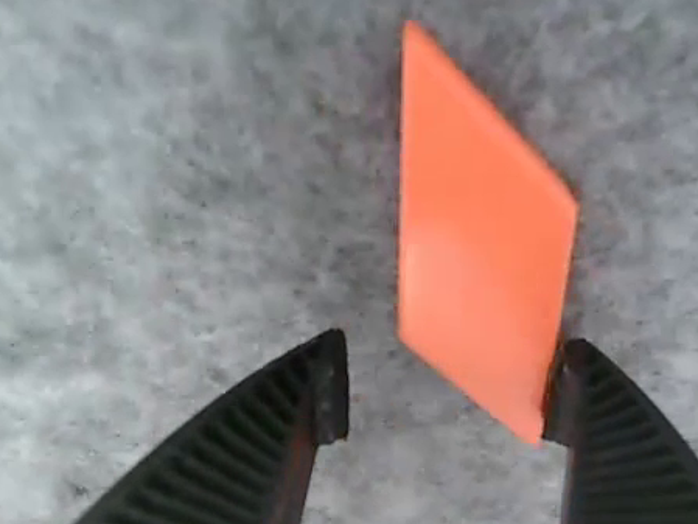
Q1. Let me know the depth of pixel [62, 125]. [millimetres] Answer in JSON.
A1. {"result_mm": 111}

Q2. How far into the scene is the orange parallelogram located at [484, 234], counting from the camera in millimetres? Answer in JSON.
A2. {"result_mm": 104}

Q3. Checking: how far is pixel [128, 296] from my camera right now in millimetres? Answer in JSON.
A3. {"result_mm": 127}

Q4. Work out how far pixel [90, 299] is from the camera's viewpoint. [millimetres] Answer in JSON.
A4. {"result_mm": 128}

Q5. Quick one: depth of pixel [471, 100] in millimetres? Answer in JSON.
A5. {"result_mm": 97}

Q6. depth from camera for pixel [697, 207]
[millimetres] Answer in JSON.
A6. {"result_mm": 107}

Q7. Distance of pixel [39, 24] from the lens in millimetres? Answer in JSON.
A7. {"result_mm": 103}

